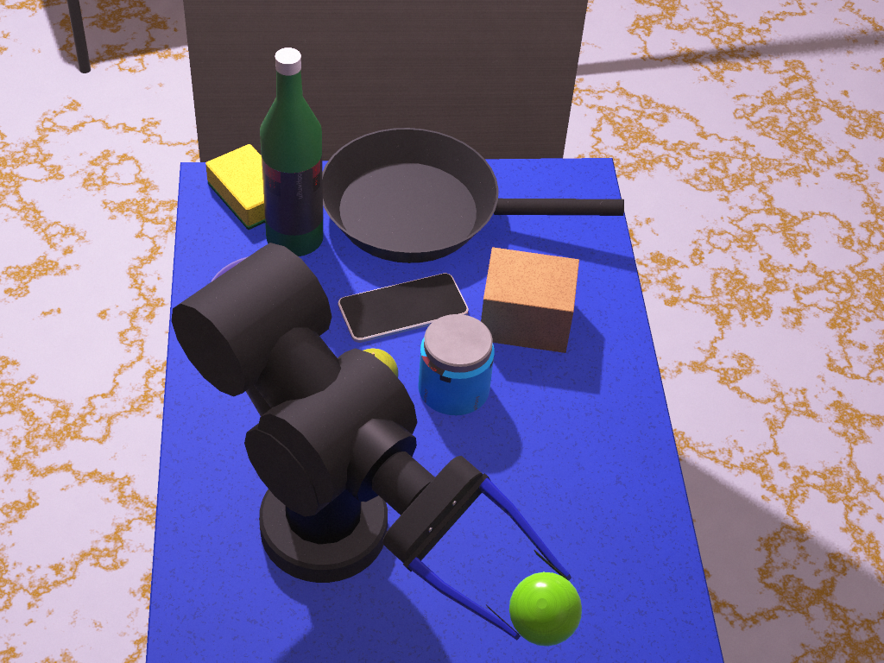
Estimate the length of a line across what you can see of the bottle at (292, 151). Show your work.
Real span: about 7.4 cm
Opposite edges: (261, 152), (321, 151)
Apparent span = sqrt((321 - 261)^2 + (152 - 151)^2) = 60 px
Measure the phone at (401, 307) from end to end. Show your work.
Real span: about 15.5 cm
Opposite edges: (344, 321), (460, 293)
Apparent span = sqrt((460 - 344)^2 + (321 - 293)^2) = 119 px
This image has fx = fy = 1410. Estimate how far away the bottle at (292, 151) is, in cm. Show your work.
Depth = focal length * real span / apparent span = 1410 * 7.4 / 60 = 173.9 cm
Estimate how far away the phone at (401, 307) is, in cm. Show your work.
Depth = focal length * real span / apparent span = 1410 * 15.5 / 119 = 183.7 cm
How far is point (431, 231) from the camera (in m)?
1.886
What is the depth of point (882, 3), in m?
3.818
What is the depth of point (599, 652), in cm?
149.8
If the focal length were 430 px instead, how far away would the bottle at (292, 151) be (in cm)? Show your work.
Depth = focal length * real span / apparent span = 430 * 7.4 / 60 = 53.0 cm
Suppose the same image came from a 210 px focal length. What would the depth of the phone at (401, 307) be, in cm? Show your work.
Depth = focal length * real span / apparent span = 210 * 15.5 / 119 = 27.4 cm
